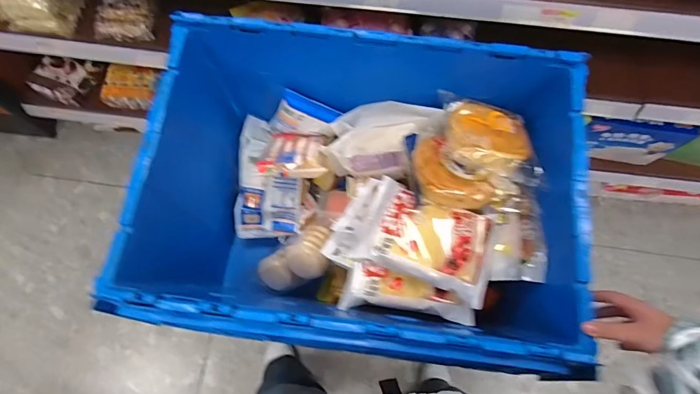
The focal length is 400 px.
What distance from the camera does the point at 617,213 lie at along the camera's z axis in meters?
1.433

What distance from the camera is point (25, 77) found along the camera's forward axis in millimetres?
1354

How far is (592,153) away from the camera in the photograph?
3.915 feet

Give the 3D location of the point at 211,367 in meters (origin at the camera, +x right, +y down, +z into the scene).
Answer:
(-0.439, 0.541, 1.271)

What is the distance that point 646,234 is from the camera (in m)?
1.461

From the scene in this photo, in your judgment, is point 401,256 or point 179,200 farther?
point 179,200

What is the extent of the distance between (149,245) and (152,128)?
16.3 centimetres

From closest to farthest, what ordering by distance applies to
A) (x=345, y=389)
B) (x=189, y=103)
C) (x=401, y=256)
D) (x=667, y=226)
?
(x=401, y=256), (x=189, y=103), (x=345, y=389), (x=667, y=226)

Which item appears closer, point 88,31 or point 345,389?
point 88,31

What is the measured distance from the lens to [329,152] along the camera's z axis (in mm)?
722

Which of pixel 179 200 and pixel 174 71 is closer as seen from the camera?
pixel 174 71

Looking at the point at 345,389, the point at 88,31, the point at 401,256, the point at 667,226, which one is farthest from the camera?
the point at 667,226

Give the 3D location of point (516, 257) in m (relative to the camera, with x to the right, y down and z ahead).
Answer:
(0.234, 0.085, 0.557)

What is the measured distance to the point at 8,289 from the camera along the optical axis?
1399 mm

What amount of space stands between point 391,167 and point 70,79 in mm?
1251

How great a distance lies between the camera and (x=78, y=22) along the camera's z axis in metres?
1.080

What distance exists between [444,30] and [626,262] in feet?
3.440

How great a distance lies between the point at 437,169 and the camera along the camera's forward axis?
0.566 meters

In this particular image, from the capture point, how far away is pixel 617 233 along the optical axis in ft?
4.754

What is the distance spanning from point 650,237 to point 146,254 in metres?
1.661

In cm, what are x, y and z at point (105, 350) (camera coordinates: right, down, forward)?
(-80.2, 50.5, 131.8)

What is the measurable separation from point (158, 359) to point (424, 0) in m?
1.298

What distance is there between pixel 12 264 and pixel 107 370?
1.774 ft
